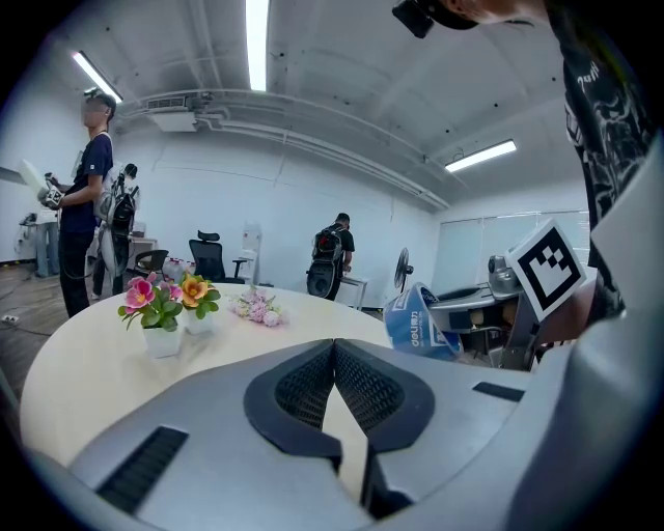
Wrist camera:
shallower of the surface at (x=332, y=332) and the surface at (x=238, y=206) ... The surface at (x=332, y=332).
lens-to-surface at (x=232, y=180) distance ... 2.3 meters.
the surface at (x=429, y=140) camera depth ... 2.5 meters.
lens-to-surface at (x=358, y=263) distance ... 3.2 meters.
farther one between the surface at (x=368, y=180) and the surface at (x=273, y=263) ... The surface at (x=368, y=180).
